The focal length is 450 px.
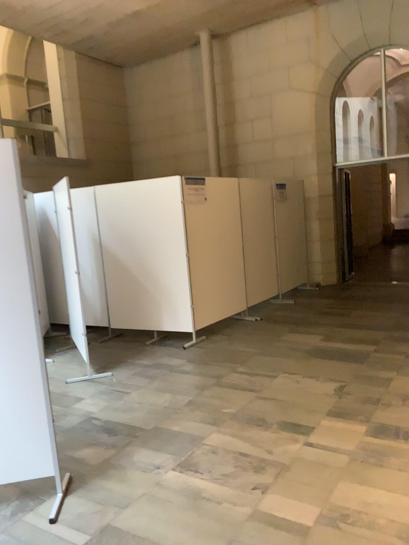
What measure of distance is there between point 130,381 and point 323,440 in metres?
1.97

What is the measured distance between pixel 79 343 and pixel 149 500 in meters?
2.13

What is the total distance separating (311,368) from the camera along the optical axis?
4125mm

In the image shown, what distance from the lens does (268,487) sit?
7.93 feet

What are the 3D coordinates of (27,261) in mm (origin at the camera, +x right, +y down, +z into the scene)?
(-917, -47, 2340)

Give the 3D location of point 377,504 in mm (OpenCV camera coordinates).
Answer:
(845, 1150, 2229)

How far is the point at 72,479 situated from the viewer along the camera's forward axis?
264cm

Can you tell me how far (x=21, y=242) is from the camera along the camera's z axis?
2330 mm

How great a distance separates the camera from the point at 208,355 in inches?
189

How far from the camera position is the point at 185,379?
13.6 feet

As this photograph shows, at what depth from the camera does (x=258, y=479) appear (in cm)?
250

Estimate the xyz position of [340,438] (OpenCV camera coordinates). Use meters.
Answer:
(0.86, 1.06, 2.86)

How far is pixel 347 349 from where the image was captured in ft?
14.9

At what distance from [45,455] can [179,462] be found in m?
0.78

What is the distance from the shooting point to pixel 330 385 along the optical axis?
3.70 meters

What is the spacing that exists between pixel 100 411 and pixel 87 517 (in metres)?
1.30
